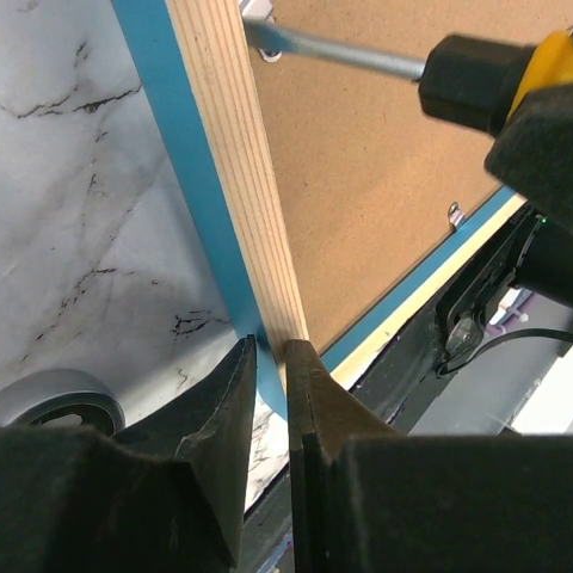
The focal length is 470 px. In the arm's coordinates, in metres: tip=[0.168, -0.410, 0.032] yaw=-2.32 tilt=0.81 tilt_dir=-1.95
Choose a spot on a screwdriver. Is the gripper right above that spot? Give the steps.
Screwdriver: pixel (475, 80)
Where the gripper would land: (274, 351)
Gap right in the image ≈ 0.000 m
Gap up in the image ≈ 0.086 m
Image right, in the arm's axes = (cos(yaw), sin(yaw)) = (cos(-2.32), sin(-2.32)) = (-0.681, -0.732)
Image up, in the arm's axes = (-sin(yaw), cos(yaw)) = (0.732, -0.681)
Move = gap right × image right + gap up × image up = 0.000 × (-0.681, -0.732) + 0.086 × (0.732, -0.681) = (0.063, -0.059) m
Goal = tip + move = (0.168, -0.410) + (0.063, -0.059) = (0.231, -0.469) m
Distance to move = √(0.063² + (-0.059)²) = 0.086 m
Lined up (within 0.02 m)? 0.086 ≥ 0.02, so no
